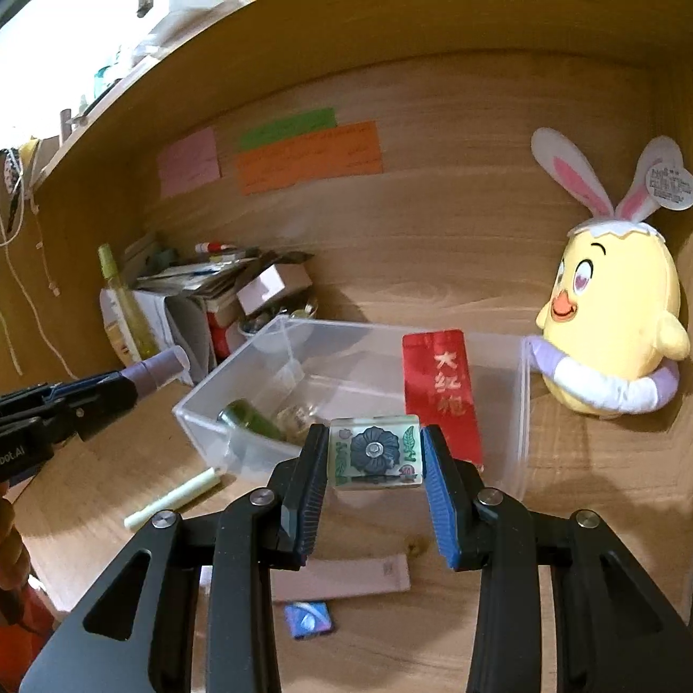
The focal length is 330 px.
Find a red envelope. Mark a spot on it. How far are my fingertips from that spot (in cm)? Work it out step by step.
Where the fingertips would meet: pixel (375, 444), depth ~ 12.9 cm
Red envelope: pixel (438, 388), depth ~ 26.0 cm
Forward = object depth - fingertip depth = 26.0 - 12.9 = 13.1 cm
Right of the fingertips ~ 5.2 cm
Down from the fingertips ~ -0.8 cm
Total distance = sqrt(forward**2 + right**2 + down**2) = sqrt(13.1**2 + 5.2**2 + (-0.8)**2) = 14.1 cm
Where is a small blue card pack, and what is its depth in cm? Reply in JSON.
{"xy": [308, 619], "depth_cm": 15.1}
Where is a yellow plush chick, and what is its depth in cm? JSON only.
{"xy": [610, 311], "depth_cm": 19.8}
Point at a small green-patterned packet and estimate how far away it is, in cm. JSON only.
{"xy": [370, 453], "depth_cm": 11.1}
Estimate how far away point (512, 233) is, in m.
0.326
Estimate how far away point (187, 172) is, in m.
0.398
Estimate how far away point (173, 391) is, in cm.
39.5
